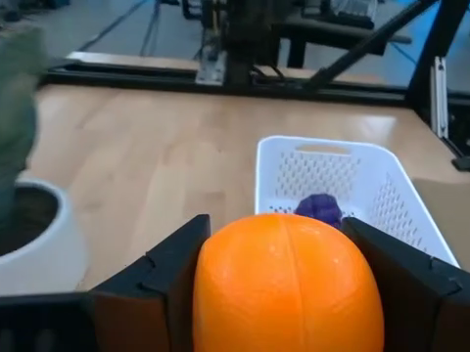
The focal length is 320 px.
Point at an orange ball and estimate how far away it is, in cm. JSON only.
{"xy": [287, 297], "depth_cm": 7.1}
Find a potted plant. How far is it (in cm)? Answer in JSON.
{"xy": [11, 240], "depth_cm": 23.6}
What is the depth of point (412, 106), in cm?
64.6
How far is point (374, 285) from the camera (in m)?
0.081
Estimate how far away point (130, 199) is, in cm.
37.2
